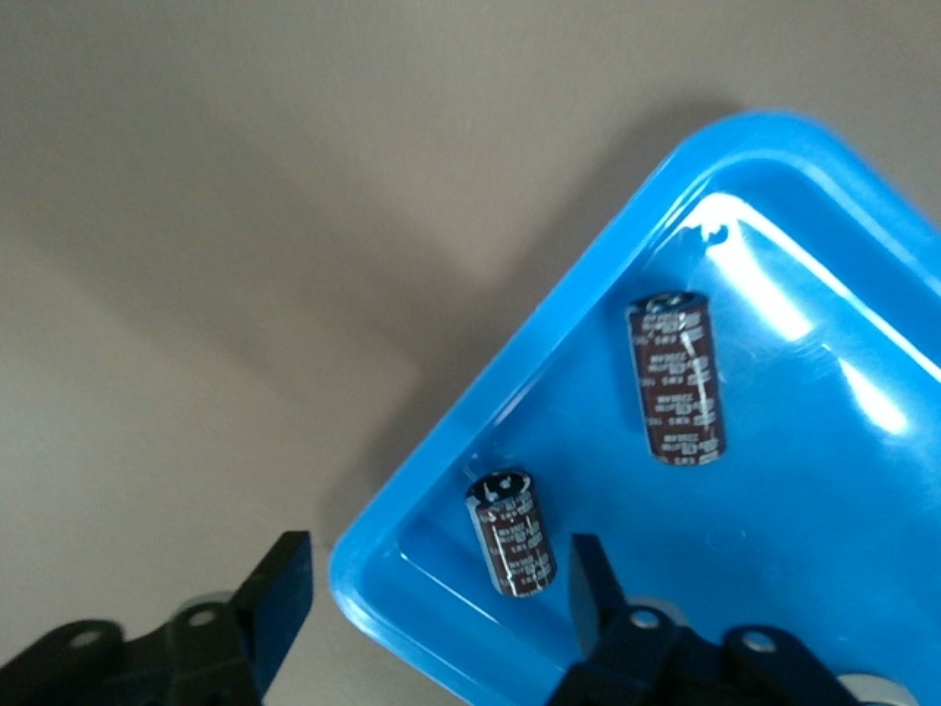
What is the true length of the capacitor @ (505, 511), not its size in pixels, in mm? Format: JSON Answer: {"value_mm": 52}
